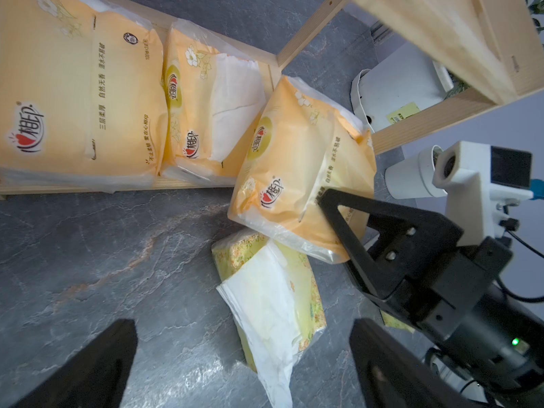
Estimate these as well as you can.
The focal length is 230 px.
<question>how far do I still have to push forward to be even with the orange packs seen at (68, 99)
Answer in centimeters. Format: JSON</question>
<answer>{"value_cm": 9.6}</answer>
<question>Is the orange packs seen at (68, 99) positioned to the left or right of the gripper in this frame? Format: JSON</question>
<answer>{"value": "left"}</answer>
